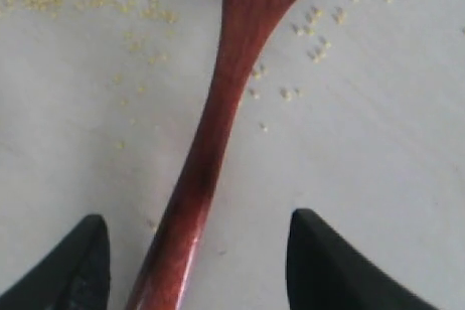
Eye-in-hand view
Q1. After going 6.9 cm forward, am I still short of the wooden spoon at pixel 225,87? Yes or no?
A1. No.

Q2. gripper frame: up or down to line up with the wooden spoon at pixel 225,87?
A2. Up.

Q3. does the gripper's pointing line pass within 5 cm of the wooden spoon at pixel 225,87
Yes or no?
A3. Yes.

